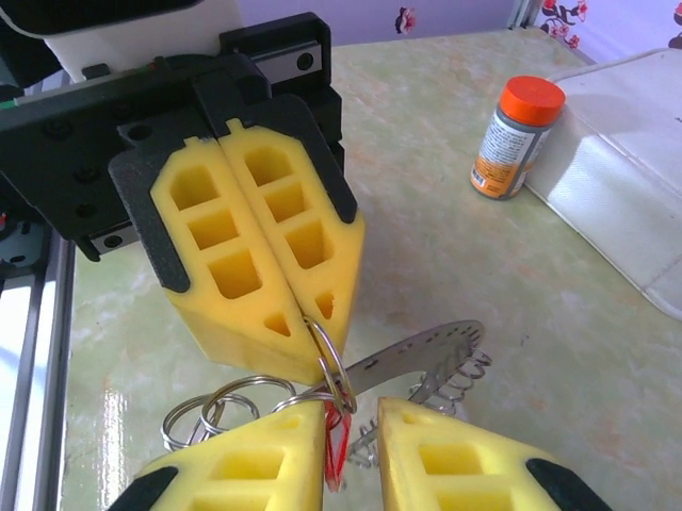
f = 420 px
The orange-capped bottle at [531, 101] is positioned to the gripper's right.
To be level with the white case at [607, 170], the gripper must still advance 28.1 centimeters.
Relative to the gripper, the white case at [607, 170] is on the right.
